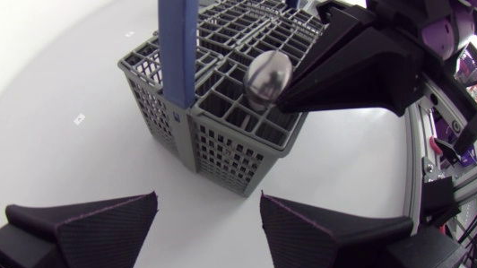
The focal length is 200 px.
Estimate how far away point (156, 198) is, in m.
0.112
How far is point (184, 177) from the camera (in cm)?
22.6
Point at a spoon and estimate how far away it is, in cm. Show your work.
Pixel: (268, 76)
Edge pixels: (248, 67), (283, 90)
Apparent span = √((283 - 248)² + (90 - 67)²) = 42 px
Physical span ≈ 2.4 cm
Distance = focal length × physical span / apparent span = 200 × 2.4 / 42 = 11.4 cm
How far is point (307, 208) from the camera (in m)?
0.068
